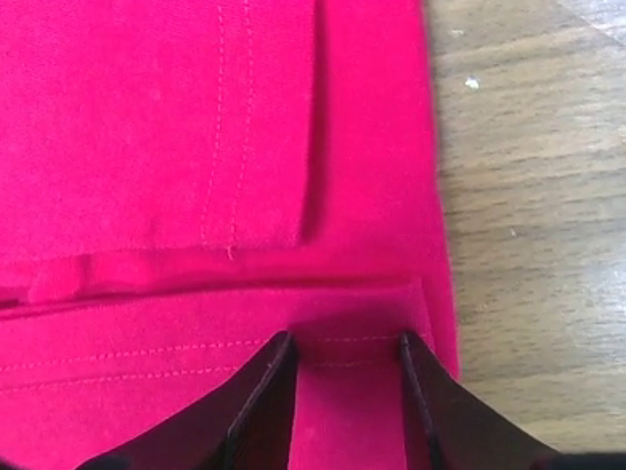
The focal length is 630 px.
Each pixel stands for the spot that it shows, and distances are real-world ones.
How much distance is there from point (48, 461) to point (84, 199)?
0.077 metres

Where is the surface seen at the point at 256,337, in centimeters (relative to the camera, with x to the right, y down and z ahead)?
(-1.3, 2.5, 15.2)

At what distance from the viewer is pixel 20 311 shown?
0.166 meters

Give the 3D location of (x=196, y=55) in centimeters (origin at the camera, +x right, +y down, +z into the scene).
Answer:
(-2.5, -3.9, 14.0)

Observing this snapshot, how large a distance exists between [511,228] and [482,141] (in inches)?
0.81

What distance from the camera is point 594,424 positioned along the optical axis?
146mm

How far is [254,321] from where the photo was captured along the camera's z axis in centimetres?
15.1

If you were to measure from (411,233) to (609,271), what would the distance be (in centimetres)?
4.6

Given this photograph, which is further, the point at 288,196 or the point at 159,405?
the point at 159,405

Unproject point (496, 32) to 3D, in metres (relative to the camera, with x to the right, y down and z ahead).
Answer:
(0.039, -0.042, 0.131)

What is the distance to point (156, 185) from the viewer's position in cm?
14.8

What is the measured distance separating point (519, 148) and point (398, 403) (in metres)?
0.066

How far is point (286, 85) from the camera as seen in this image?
0.136 metres

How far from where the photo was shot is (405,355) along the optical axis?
0.129 meters

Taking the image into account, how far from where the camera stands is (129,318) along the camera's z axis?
0.158 meters

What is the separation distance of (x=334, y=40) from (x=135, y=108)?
0.156 ft

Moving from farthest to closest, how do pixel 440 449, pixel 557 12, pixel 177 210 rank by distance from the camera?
pixel 177 210 > pixel 557 12 > pixel 440 449

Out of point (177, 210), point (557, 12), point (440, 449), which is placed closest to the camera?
point (440, 449)

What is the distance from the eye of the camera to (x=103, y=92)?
147 mm

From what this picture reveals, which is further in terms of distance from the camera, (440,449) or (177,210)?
(177,210)

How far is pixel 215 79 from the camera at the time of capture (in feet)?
0.460

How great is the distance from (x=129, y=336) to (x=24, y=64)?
6.7 cm
